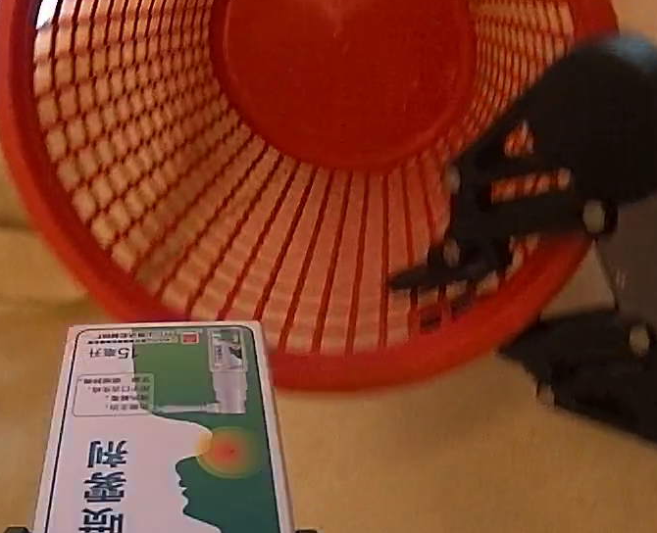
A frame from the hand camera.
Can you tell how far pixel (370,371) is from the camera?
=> Approximately 23.8 cm
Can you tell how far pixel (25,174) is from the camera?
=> Approximately 22.9 cm
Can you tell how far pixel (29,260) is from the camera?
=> Approximately 45.8 cm
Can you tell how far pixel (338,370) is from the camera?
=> Approximately 24.0 cm
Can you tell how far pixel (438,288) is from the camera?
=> Approximately 25.2 cm
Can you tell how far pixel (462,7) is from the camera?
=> Approximately 33.8 cm
